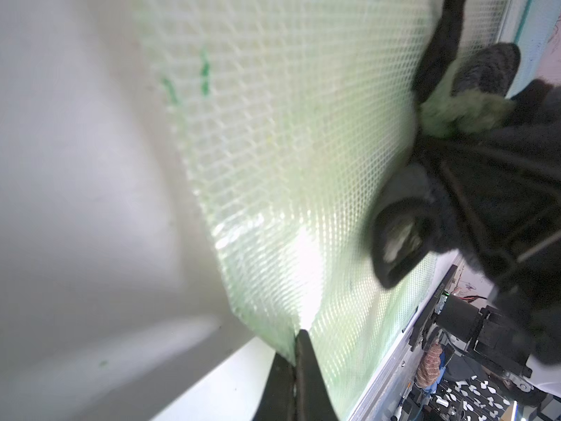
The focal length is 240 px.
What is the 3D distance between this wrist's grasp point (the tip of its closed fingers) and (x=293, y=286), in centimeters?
2.0

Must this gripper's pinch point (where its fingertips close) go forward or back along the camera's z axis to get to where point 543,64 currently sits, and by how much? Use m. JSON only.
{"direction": "forward", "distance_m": 0.339}

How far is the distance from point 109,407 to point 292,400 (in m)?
0.048

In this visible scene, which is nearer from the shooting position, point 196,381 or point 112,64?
point 112,64

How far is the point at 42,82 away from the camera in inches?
1.48

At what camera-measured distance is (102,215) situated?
4.8 cm

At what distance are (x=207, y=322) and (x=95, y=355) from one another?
2.8cm

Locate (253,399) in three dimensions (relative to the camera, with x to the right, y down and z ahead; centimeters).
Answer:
(-1.2, 8.2, 11.1)

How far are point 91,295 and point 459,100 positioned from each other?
0.521ft

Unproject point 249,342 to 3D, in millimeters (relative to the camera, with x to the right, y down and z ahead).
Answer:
(-12, 49, 96)

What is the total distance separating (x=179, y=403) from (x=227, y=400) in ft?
0.077

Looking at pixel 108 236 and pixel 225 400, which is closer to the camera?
pixel 108 236

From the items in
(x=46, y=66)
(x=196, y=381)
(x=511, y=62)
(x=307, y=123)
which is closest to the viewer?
(x=46, y=66)

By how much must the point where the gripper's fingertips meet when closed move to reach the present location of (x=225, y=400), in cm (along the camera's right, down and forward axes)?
(-2.9, 2.2, 0.1)

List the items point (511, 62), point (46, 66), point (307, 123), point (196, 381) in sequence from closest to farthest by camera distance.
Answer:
point (46, 66), point (307, 123), point (196, 381), point (511, 62)

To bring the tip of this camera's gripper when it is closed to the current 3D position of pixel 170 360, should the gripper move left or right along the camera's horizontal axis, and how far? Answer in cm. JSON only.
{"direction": "left", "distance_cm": 4.0}

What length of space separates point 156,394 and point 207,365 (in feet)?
0.051

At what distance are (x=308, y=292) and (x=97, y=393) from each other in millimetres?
75

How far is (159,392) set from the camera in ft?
0.245

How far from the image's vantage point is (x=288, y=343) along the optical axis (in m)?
0.083

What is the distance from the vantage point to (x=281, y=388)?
66mm

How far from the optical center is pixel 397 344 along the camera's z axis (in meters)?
0.316

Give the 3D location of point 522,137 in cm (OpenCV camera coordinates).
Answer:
(11.5, -3.3, 10.2)

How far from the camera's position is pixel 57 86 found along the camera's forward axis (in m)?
0.039

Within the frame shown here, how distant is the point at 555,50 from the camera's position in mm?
417

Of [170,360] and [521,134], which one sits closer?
[170,360]

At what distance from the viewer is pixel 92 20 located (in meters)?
0.039
